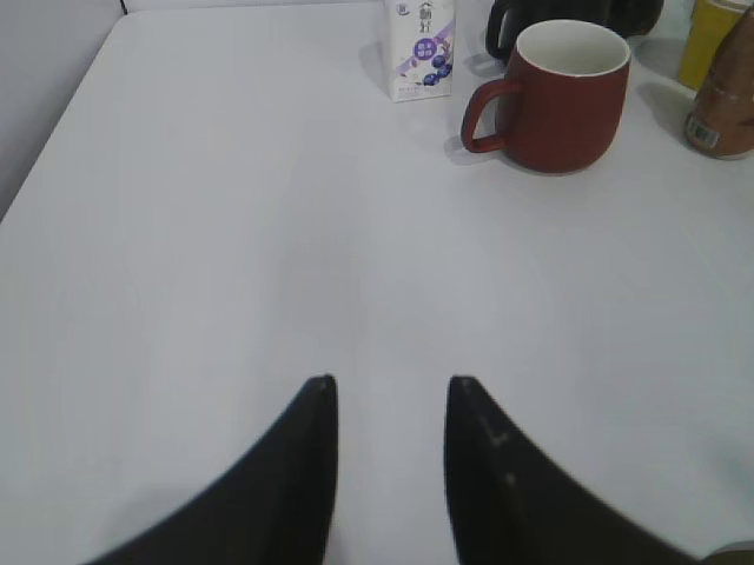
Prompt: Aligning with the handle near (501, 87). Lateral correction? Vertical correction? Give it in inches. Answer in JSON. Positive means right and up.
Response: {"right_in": 3.2, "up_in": 1.7}

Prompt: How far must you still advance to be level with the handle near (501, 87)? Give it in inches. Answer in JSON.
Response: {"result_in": 12.7}

